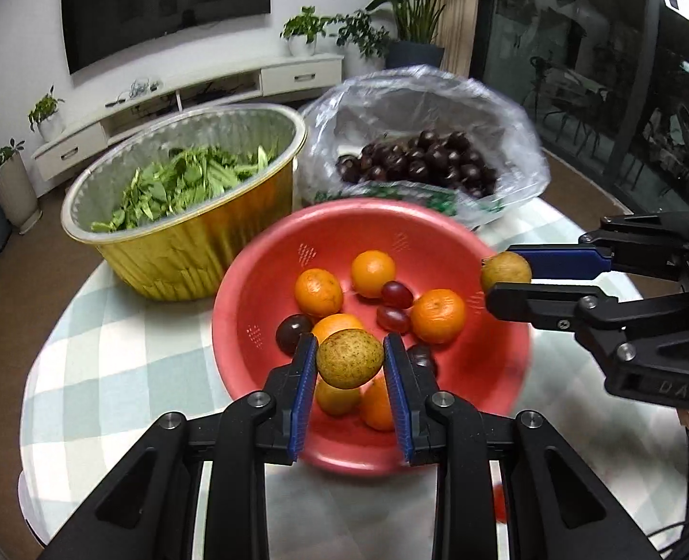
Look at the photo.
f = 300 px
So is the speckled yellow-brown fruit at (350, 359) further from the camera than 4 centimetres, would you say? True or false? True.
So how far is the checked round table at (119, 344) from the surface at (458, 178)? 37.7 centimetres.
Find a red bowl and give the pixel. (258, 296)
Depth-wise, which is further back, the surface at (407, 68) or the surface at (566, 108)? The surface at (566, 108).
